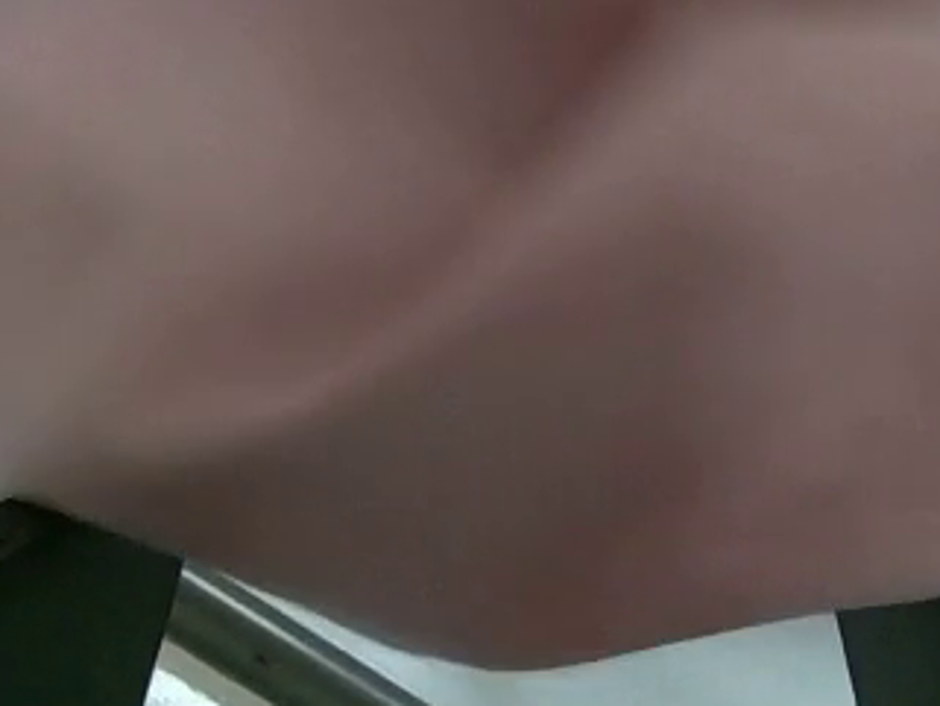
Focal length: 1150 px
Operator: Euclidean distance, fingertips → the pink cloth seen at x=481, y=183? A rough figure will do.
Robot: Around 0.04 m
